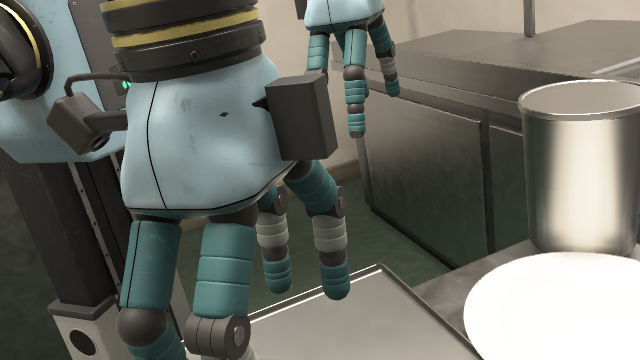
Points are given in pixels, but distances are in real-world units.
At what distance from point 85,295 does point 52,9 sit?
474 millimetres

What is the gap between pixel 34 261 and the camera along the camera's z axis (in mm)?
1926

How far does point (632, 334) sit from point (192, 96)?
0.591 meters

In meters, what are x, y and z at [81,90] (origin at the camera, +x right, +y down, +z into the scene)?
(-0.291, -0.109, 0.629)

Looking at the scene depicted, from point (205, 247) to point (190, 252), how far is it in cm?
286.9

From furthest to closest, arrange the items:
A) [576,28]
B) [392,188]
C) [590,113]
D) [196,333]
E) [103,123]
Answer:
[392,188] → [576,28] → [590,113] → [103,123] → [196,333]

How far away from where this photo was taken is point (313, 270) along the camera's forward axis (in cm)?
254.2

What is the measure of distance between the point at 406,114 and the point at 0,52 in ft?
5.967

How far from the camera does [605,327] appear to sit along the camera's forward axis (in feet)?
1.943

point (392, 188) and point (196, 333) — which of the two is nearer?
point (196, 333)

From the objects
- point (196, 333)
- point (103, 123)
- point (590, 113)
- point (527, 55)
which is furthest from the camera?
point (527, 55)

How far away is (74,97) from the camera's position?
247 millimetres

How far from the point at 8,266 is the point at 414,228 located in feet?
5.595

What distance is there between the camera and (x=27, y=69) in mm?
561

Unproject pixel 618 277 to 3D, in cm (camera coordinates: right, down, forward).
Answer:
(37.9, 12.4, 65.5)

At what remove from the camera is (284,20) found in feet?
10.322

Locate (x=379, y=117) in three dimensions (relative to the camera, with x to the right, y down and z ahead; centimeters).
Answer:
(28.5, -29.9, 246.7)

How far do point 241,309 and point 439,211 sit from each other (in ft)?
6.861

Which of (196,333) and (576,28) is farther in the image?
(576,28)

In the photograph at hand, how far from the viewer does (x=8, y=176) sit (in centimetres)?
79.7

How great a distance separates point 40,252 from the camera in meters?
0.851

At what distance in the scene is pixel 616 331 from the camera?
584mm

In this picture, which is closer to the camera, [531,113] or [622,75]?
[531,113]
